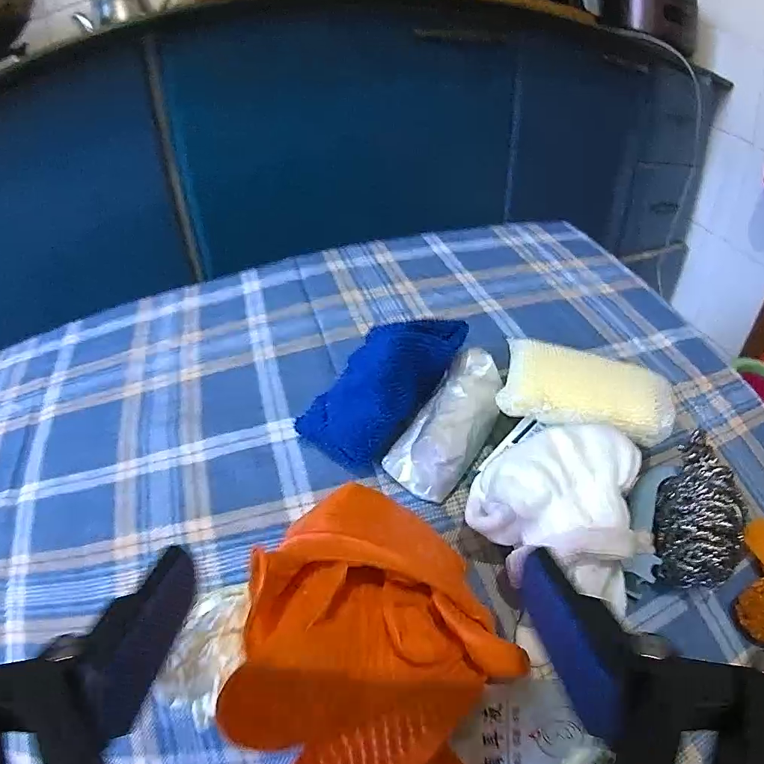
After a left-right flip of the image, is the balled-up orange glove at (x=370, y=644) to the left or right of the yellow sponge at (x=553, y=384)?
right

If the balled-up orange glove at (x=370, y=644) and the yellow sponge at (x=553, y=384) were towed in a line straight toward the camera, would the yellow sponge at (x=553, y=384) be in front?
no

Viewing this image upside down (turned, not mirrored), which side of the yellow sponge at (x=553, y=384) is the balled-up orange glove at (x=370, y=644) on, left or right?
right

